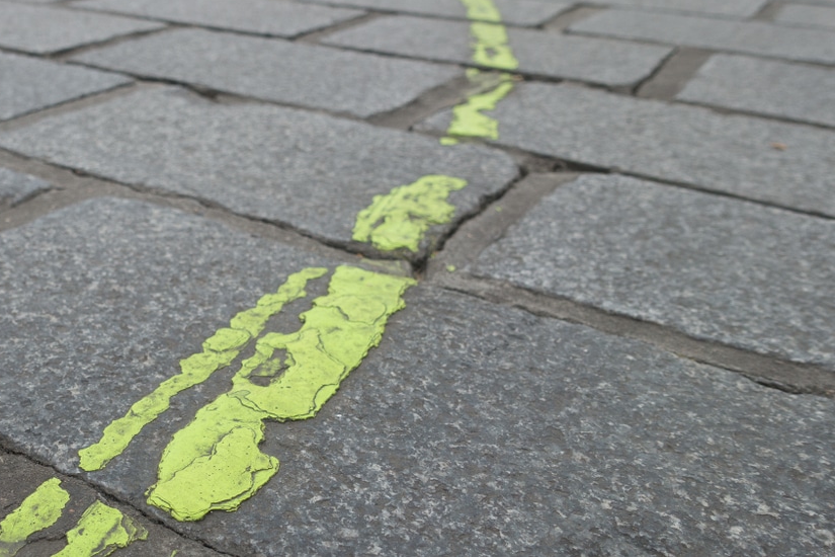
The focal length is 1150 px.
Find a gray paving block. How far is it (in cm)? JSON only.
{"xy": [254, 153], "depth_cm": 45.3}
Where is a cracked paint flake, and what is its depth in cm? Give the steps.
Location: (288, 395)
Endpoints: (165, 508), (390, 275)
Size in pixels = √((390 - 165)² + (508 - 275)²) = 324 px
Actual size ≈ 8.9 cm
Distance from the camera = focal length · actual size / size in pixels = 1150 · 8.9 / 324 = 31.6 cm
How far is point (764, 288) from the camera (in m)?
0.363
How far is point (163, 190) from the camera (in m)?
0.418
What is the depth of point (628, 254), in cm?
38.1
